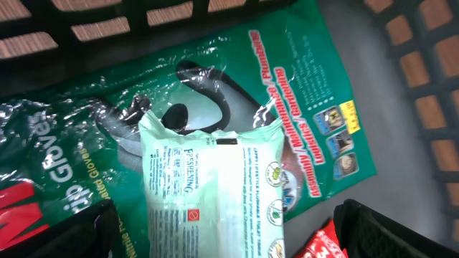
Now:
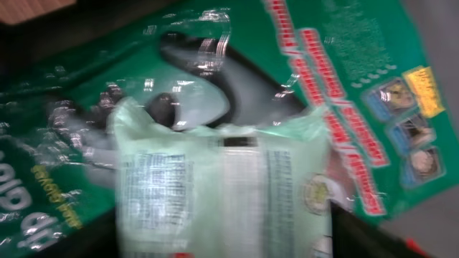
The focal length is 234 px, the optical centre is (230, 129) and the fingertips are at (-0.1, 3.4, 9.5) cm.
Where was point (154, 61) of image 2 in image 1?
[173, 80]
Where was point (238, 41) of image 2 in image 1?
[231, 72]
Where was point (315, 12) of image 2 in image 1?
[284, 57]
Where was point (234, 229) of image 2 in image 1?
[224, 195]
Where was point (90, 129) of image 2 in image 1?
[122, 125]
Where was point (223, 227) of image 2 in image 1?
[217, 194]
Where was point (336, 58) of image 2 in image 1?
[295, 89]
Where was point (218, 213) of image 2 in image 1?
[214, 185]
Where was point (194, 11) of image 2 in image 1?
[204, 48]
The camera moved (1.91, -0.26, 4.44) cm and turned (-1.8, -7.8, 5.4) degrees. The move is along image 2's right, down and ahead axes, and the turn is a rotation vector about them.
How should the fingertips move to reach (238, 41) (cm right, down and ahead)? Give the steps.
Match in image 1: (231, 72)
Lens distortion: small
With the camera's turn undone = (231, 72) rotated by (1.8, 7.8, -5.4) degrees = (257, 62)
Disparity in y = 62 - 41 = 21 px
Pixels from centre = 62 - 129 = -67 px
Depth = (focal length * move down - pixels from centre * move ahead) / disparity = (234 * (-0.26) - (-67) * 4.44) / 21 = (-60.84 - (-297.48)) / 21 = 236.64 / 21 = 11.3 cm
Right of the camera = (x - centre x) * depth / focal length = (238 - 230) * 11.3 / 234 = 0.4 cm
Down from the camera = (y - centre y) * depth / focal length = (41 - 129) * 11.3 / 234 = -4.2 cm
From the fingertips = (right, down, depth) - fingertips = (0.4, -4.2, 11.3) - (-0.1, 3.4, 9.5) = (0.5, -7.6, 1.8) cm
Between the fingers? no
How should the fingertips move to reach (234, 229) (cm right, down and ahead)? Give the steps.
Match in image 1: (224, 195)
Lens distortion: small
With the camera's turn undone = (224, 195) rotated by (1.8, 7.8, -5.4) degrees = (262, 186)
Disparity in y = 186 - 229 = -43 px
Pixels from centre = 186 - 129 = 57 px
Depth = (focal length * move down - pixels from centre * move ahead) / disparity = (234 * (-0.26) - 57 * 4.44) / (-43) = (-60.84 - 253.08) / (-43) = -313.92 / (-43) = 7.3 cm
Right of the camera = (x - centre x) * depth / focal length = (234 - 230) * 7.3 / 234 = 0.1 cm
Down from the camera = (y - centre y) * depth / focal length = (229 - 129) * 7.3 / 234 = 3.1 cm
From the fingertips = (right, down, depth) - fingertips = (0.1, 3.1, 7.3) - (-0.1, 3.4, 9.5) = (0.2, -0.3, -2.2) cm
Between the fingers? maybe
